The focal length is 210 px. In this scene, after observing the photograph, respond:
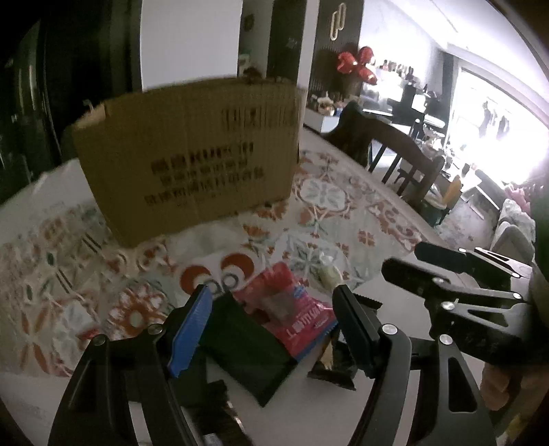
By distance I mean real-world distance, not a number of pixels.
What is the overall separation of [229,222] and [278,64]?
3254 millimetres

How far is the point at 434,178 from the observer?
1.286 ft

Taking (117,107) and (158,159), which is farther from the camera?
(158,159)

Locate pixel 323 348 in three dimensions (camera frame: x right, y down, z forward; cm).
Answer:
(4.2, 9.5, 15.2)

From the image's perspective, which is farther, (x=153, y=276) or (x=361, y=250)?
(x=361, y=250)

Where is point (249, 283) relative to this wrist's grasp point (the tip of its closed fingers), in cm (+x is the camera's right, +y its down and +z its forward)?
(-2.0, 1.0, 5.3)

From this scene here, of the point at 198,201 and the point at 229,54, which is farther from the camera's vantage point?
the point at 229,54

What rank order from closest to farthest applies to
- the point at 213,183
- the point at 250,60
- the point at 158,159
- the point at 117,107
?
the point at 117,107 < the point at 158,159 < the point at 213,183 < the point at 250,60

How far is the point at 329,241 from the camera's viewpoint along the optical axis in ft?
0.796

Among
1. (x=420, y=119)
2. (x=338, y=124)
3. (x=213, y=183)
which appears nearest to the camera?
(x=213, y=183)

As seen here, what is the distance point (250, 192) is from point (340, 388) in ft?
0.733

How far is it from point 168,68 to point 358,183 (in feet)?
4.074

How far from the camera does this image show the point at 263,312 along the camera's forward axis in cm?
16.7

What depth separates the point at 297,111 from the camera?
0.191 m

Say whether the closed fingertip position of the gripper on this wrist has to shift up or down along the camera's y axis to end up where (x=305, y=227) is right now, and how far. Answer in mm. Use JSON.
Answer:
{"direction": "up", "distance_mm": 42}

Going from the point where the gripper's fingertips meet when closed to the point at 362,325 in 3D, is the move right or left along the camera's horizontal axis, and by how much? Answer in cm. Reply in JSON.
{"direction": "right", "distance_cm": 3.8}

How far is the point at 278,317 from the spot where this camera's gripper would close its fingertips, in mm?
42

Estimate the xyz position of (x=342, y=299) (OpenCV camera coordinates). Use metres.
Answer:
(0.035, 0.033, 0.097)

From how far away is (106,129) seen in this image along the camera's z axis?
11.4 centimetres

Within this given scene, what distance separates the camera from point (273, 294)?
17.3 cm

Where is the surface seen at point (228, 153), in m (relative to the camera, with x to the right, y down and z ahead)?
(-0.042, -0.078, 0.193)

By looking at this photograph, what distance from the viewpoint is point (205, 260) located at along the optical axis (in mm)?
209

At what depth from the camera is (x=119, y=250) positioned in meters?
0.204

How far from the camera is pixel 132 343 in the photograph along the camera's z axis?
2.44 inches

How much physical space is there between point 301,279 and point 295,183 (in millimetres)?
169

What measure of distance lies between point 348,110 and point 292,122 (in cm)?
48.8

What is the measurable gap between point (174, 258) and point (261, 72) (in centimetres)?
371.1
